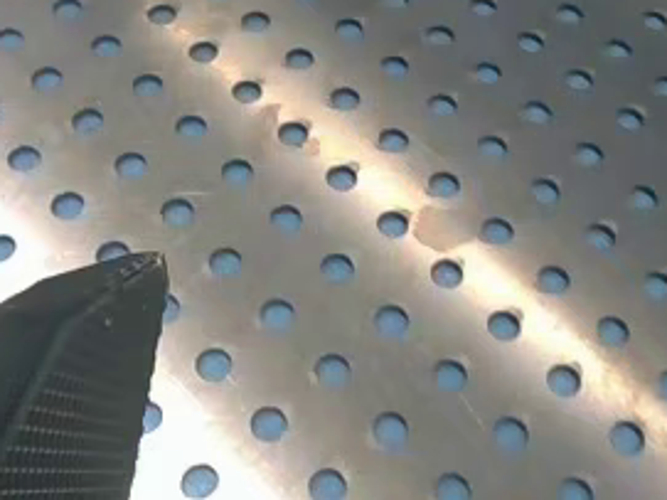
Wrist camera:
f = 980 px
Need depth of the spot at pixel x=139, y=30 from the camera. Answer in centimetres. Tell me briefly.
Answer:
Close to 23 centimetres.
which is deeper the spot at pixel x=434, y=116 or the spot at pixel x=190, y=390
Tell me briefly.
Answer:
My answer is the spot at pixel x=434, y=116.
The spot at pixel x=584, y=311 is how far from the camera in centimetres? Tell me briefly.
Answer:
Depth: 20 centimetres.
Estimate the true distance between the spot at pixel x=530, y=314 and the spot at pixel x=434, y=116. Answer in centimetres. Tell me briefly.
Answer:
That's roughly 5 centimetres.
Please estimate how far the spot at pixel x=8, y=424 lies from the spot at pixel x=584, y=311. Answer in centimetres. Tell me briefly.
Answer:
My estimate is 15 centimetres.
